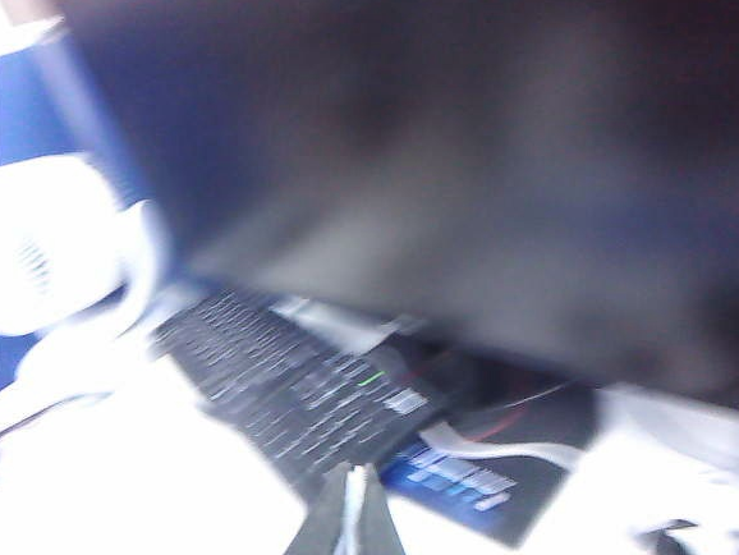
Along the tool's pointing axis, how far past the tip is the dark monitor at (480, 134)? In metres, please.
Around 0.258 metres
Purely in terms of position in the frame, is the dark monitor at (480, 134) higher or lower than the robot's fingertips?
Higher
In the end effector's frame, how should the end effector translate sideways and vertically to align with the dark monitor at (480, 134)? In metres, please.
0.045 metres right, then 0.038 metres down
